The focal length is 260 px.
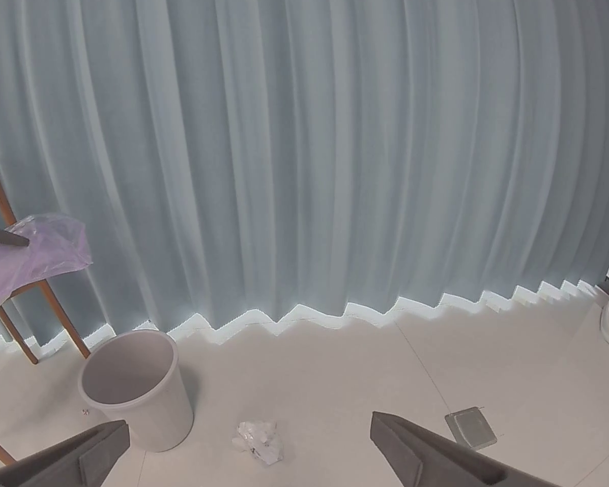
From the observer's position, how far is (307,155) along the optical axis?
29.90 inches

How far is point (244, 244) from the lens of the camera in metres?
0.85

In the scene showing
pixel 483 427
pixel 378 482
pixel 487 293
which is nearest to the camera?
pixel 378 482

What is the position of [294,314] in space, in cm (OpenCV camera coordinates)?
(-3.5, 26.9, 99.2)

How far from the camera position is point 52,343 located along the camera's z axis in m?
0.73

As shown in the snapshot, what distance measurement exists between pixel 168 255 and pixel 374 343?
74.1 cm

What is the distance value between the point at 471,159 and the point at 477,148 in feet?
0.15

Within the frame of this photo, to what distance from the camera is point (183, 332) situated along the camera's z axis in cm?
87.1

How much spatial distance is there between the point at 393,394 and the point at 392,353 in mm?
171

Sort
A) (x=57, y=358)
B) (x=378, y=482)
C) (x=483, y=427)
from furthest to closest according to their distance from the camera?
(x=57, y=358) > (x=483, y=427) > (x=378, y=482)

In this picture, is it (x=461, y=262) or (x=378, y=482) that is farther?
(x=461, y=262)

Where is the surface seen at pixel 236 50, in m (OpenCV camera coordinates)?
(-0.149, -0.498, 0.603)

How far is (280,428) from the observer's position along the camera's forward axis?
0.55 metres

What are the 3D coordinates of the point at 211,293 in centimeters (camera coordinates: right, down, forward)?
(-28.8, 15.0, 78.7)

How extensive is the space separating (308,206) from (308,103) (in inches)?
11.38

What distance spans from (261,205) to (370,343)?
1.857ft

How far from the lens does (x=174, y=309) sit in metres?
0.83

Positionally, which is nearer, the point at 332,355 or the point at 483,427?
the point at 483,427

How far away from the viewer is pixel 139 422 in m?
0.37

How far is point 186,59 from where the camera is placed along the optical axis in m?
0.56

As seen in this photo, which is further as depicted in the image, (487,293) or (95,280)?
(487,293)

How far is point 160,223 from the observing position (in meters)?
0.74

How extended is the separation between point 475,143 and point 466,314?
0.65 metres
